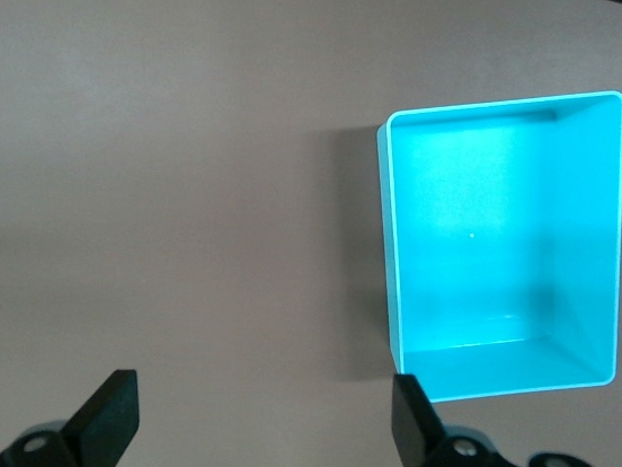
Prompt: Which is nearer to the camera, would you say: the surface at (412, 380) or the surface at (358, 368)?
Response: I'd say the surface at (412, 380).

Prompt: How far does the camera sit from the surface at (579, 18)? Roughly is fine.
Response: Roughly 0.52 m.

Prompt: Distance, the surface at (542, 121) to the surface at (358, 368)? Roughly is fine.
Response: 0.39 m

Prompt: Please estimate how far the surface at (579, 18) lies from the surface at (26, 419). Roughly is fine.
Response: Straight line: 0.88 m.

